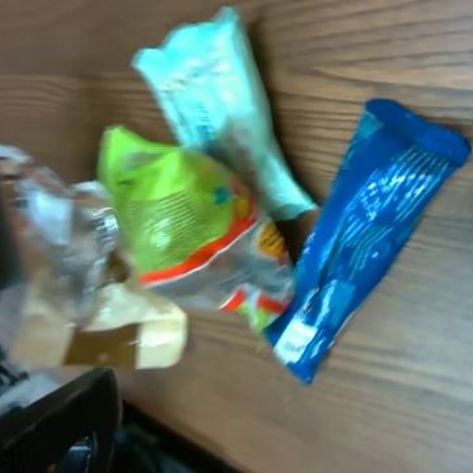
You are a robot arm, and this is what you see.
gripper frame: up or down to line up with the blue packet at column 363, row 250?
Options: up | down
down
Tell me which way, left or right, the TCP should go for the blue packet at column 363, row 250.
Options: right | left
right
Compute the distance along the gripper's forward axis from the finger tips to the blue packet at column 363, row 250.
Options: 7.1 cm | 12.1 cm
12.1 cm
